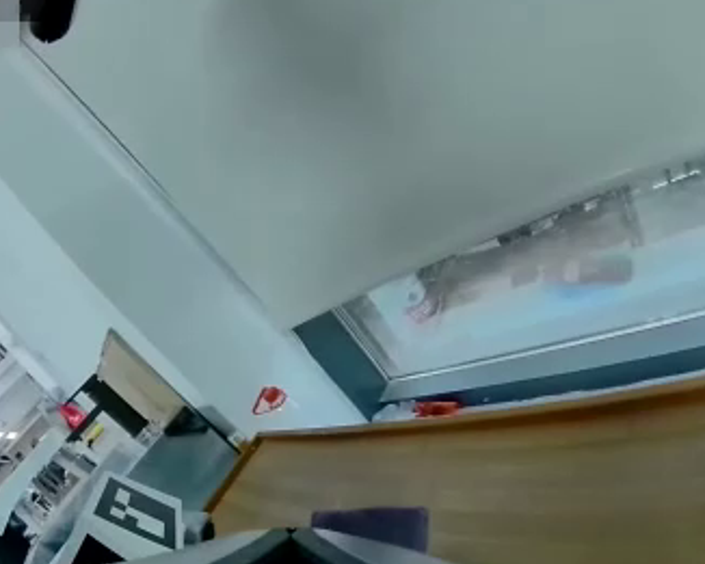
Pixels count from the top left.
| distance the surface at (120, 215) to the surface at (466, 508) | 27.4 in |
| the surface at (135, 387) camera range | 26.0 in |
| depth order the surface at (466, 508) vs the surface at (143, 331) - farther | the surface at (143, 331) |
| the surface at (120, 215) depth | 21.1 in |
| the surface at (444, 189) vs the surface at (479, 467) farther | the surface at (444, 189) |
